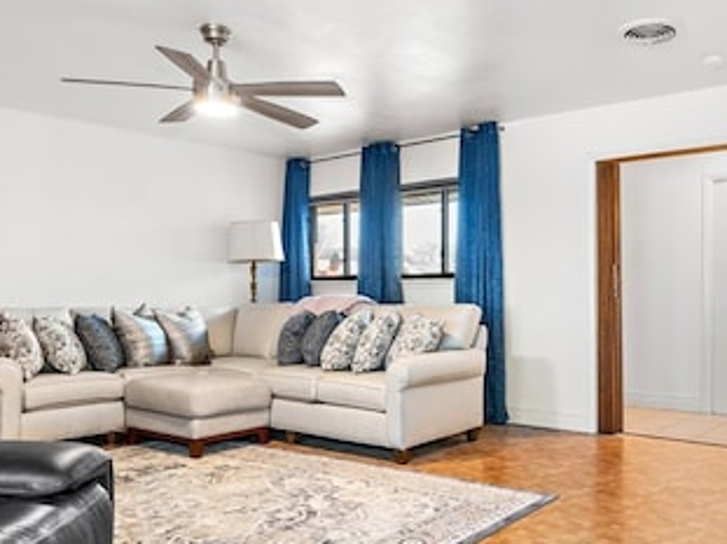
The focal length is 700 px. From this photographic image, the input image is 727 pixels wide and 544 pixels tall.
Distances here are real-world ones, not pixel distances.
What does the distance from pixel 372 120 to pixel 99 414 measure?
9.04 feet

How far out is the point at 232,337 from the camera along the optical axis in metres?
6.28

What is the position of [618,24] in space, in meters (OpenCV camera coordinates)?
(1.24, -1.20, 3.20)

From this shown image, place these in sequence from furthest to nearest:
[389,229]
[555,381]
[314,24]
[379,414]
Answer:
[389,229]
[555,381]
[379,414]
[314,24]

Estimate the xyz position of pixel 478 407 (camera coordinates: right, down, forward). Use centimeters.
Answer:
(80, 93, 470)

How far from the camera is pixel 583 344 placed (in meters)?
4.84

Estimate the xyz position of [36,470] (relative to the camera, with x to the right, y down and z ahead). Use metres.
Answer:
(-0.84, 0.53, 2.04)

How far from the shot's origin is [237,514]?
3.31 meters

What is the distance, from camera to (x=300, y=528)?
10.0ft

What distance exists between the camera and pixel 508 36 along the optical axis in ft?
11.3

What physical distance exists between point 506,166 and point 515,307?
3.61 ft

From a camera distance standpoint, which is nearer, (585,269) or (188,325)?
(585,269)

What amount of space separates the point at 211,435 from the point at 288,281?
8.73 feet

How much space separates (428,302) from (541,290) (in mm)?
1170

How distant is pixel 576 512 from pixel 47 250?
440cm

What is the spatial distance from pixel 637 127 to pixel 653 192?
134cm

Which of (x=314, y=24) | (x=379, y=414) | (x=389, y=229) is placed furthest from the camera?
(x=389, y=229)

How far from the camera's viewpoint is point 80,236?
19.4 feet

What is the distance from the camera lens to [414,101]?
15.6 ft

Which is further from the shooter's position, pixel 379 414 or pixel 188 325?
pixel 188 325

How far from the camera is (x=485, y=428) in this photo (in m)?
5.15

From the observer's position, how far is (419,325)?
470 cm

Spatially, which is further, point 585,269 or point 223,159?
point 223,159
